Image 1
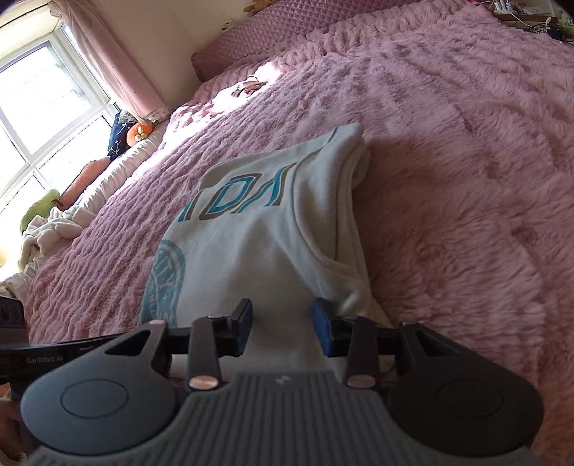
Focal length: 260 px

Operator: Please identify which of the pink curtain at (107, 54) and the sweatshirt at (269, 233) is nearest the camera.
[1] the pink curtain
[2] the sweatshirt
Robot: 2
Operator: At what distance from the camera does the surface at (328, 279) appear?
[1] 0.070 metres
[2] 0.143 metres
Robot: 2
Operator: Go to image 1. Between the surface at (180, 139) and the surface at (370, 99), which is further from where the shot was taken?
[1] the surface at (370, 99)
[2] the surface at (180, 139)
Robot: 2
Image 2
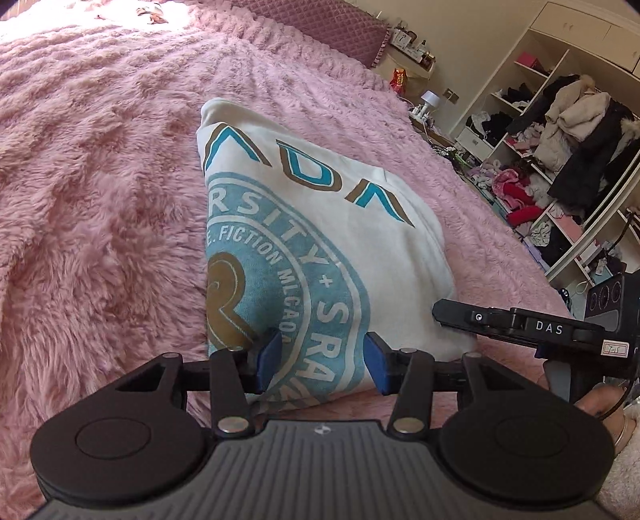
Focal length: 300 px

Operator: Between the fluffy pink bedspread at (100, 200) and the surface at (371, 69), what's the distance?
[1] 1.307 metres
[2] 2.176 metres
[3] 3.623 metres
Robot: 2
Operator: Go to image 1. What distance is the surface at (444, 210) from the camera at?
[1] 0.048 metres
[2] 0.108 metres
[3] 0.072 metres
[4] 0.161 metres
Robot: 4
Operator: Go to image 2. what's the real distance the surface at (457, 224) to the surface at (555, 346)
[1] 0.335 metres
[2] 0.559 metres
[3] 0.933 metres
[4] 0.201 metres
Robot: 1
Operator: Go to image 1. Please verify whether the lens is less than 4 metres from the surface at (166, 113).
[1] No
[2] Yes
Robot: 2
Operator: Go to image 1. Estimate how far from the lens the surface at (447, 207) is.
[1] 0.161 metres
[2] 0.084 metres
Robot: 1
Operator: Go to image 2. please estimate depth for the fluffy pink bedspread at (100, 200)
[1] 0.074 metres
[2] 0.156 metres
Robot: 2
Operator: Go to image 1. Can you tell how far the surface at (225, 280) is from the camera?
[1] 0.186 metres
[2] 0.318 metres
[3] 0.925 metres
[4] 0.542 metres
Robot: 1
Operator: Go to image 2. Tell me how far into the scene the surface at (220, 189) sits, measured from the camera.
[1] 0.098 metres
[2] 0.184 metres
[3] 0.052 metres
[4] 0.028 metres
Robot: 2
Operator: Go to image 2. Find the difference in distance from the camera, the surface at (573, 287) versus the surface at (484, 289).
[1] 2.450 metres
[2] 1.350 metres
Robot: 2
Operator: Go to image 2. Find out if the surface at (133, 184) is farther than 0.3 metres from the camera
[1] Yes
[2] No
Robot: 2
